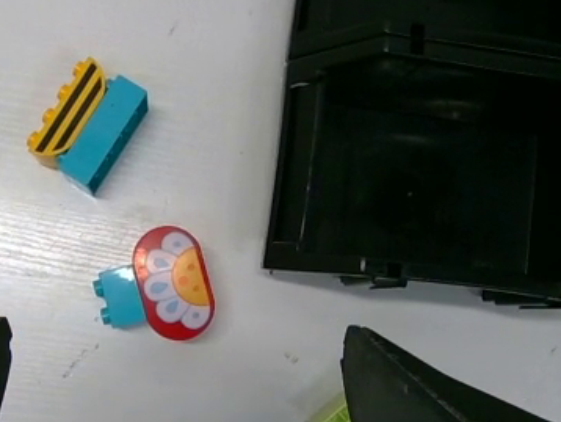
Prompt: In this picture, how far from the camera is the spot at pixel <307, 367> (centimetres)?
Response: About 36.8 cm

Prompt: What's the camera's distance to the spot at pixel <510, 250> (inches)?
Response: About 15.8 in

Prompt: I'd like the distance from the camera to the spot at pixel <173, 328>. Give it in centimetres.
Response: About 32.6 cm

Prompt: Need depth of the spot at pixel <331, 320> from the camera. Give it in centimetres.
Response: About 37.5 cm

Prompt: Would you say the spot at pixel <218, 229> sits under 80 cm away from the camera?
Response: Yes

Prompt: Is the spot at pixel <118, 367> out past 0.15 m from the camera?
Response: Yes

